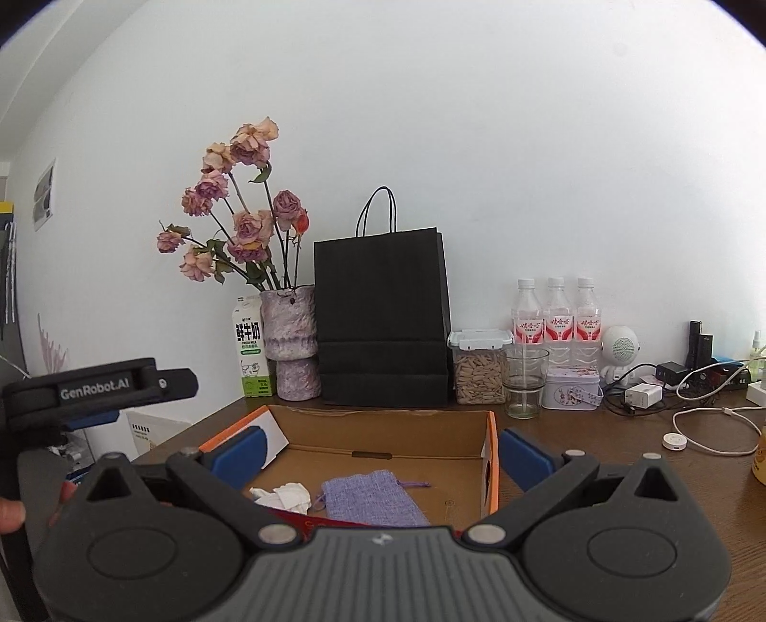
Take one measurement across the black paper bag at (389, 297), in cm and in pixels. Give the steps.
Actual size: about 25.6 cm
Endpoints: (315, 301), (447, 294)
Apparent size = sqrt((447 - 315)^2 + (301 - 294)^2) = 132 px
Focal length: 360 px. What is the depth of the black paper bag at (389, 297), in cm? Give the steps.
Depth = focal length * actual size / apparent size = 360 * 25.6 / 132 = 69.8 cm
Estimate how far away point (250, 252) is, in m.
0.61
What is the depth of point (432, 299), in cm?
61.9
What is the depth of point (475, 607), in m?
0.04
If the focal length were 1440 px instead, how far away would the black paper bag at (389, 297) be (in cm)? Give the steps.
Depth = focal length * actual size / apparent size = 1440 * 25.6 / 132 = 279.3 cm
